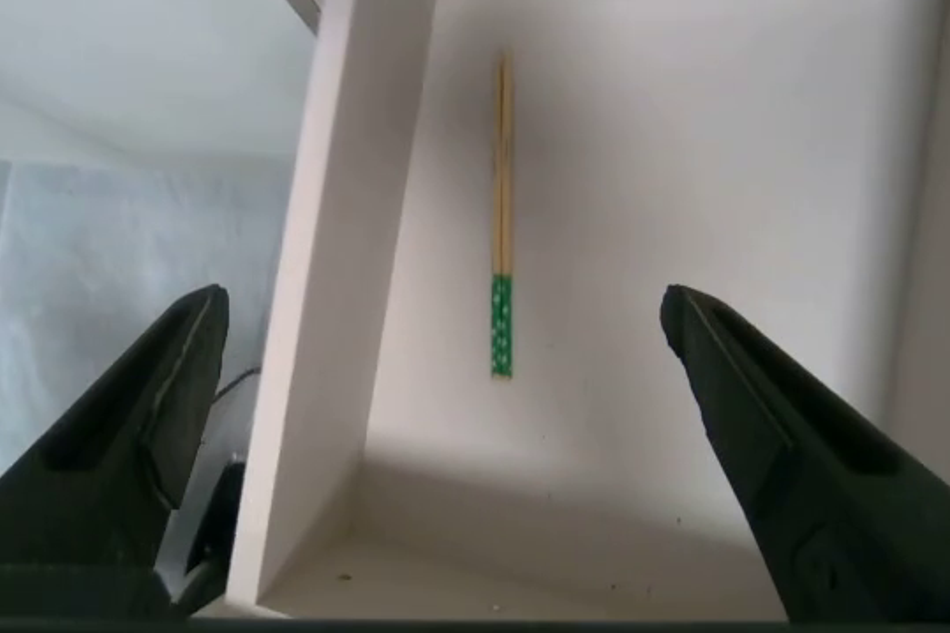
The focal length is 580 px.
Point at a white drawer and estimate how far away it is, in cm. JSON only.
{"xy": [462, 494], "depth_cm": 39.8}
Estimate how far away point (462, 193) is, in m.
0.427
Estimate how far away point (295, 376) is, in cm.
31.7
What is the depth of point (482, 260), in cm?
42.2
